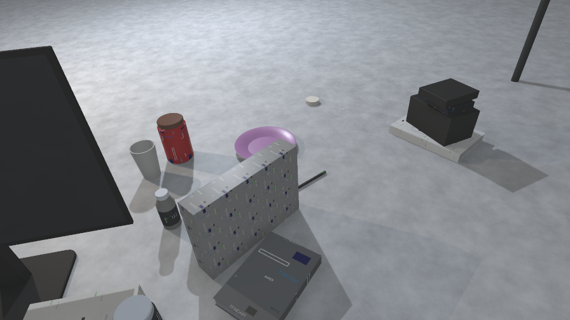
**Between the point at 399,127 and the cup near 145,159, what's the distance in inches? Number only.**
31

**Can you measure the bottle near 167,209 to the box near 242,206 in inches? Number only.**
9

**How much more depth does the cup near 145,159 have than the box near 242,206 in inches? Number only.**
10

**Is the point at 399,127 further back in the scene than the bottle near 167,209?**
Yes.

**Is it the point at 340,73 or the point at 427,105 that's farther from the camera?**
point at 340,73

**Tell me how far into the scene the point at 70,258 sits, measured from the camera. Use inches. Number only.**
31

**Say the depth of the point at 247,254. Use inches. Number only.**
31

